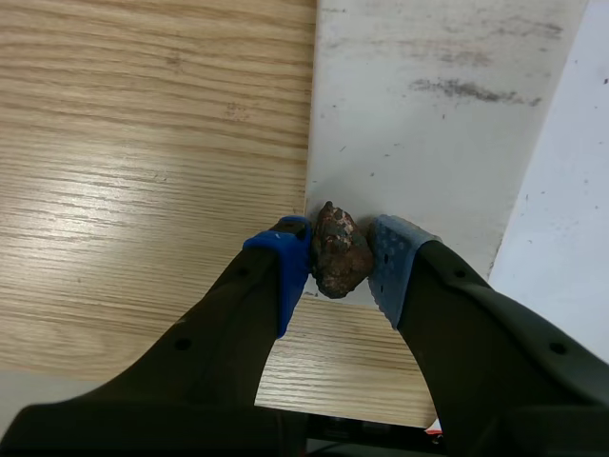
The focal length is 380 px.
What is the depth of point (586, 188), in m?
0.114
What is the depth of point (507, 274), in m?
0.130
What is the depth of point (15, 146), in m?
0.125
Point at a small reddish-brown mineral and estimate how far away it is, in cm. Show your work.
Pixel: (341, 254)
Opposite edges: (320, 210), (352, 289)
Size in the image = √((352 − 320)² + (289 − 210)²) = 85 px
Real size ≈ 3.0 cm
Depth = focal length × real size / size in the image = 380 × 3.0 / 85 = 13.4 cm
